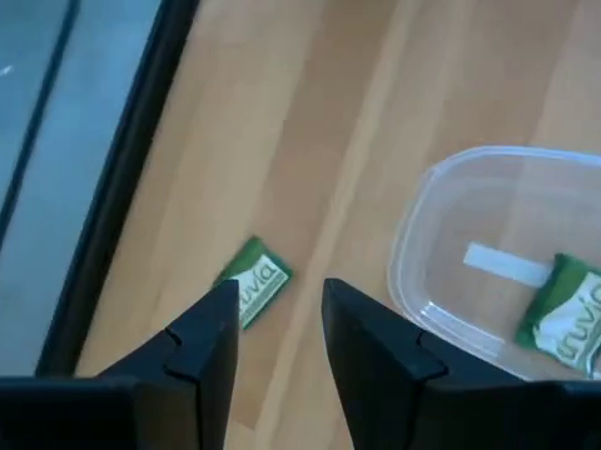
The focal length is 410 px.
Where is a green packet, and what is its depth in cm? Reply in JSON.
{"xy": [584, 301], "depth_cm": 19.1}
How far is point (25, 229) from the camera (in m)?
1.078
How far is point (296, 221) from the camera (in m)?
0.259
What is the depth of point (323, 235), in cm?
25.1
